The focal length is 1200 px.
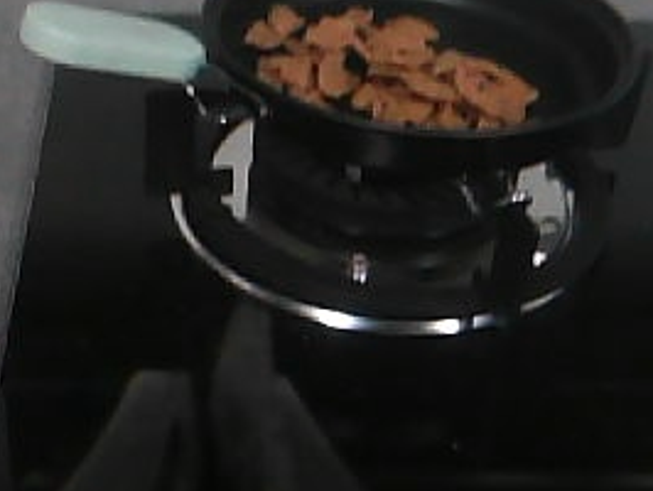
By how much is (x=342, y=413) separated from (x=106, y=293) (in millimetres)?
105

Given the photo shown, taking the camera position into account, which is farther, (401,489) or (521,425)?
(521,425)

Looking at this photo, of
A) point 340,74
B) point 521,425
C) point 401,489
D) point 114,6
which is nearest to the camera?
point 401,489

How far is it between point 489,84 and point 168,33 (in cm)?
13.3

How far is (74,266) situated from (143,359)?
0.197 ft

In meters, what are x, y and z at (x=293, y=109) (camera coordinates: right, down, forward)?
(-0.011, -0.046, 0.407)

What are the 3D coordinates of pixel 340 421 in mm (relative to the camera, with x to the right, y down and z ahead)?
(4, 60, 416)

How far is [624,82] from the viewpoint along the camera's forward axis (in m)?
0.44

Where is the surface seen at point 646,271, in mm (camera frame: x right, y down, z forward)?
(127, 10, 496)

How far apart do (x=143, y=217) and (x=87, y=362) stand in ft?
0.29

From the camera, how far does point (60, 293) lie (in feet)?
1.49

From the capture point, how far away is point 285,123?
1.367ft

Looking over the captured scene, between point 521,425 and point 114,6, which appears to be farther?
point 114,6

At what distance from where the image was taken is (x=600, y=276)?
0.49 meters

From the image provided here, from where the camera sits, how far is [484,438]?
0.41m

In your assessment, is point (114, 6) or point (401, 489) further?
point (114, 6)

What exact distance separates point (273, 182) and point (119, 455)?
1.216 feet

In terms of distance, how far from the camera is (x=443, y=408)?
42.4 centimetres

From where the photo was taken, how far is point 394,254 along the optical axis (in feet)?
1.51

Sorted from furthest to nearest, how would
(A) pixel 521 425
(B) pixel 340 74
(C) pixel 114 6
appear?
(C) pixel 114 6, (B) pixel 340 74, (A) pixel 521 425

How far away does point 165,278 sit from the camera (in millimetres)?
466

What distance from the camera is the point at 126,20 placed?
0.40m

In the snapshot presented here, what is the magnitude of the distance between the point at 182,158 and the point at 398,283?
0.10m
